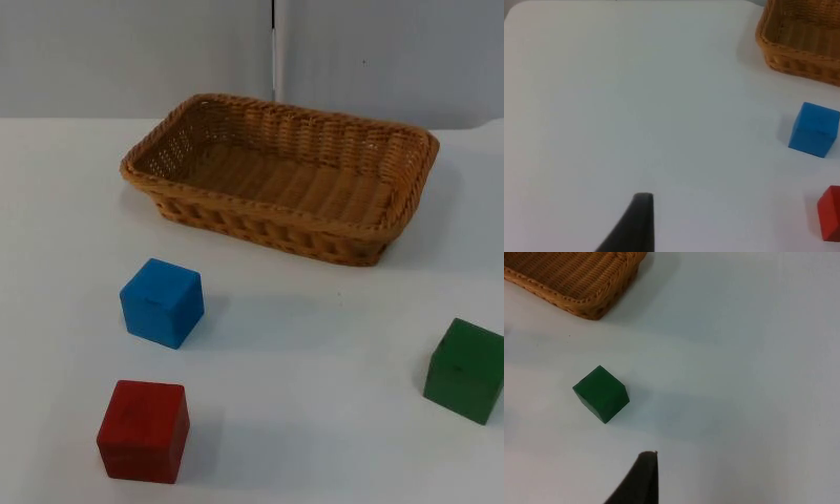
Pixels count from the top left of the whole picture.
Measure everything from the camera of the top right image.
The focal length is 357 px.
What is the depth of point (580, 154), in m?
0.50
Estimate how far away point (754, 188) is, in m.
0.47
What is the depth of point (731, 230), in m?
0.43
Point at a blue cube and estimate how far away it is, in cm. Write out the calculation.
Location: (814, 129)
Opposite edges: (808, 153), (822, 107)
Span in the image = sqrt((822 - 808)^2 + (153 - 107)^2) = 48 px
True span: about 6.6 cm
Distance = focal length * true span / span in the image = 357 * 6.6 / 48 = 49.1 cm
